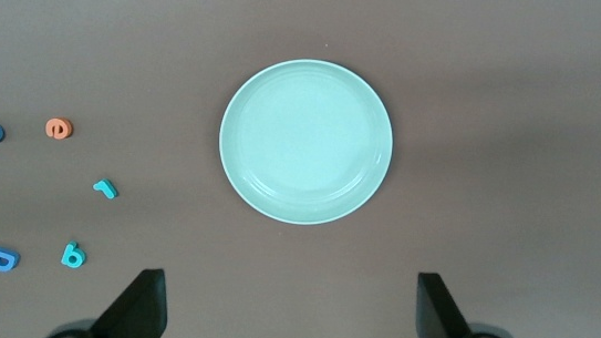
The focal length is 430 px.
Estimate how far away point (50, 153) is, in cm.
51.6
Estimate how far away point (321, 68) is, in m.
0.478
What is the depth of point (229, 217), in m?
0.543
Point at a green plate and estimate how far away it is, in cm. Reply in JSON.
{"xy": [306, 141], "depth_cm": 51.2}
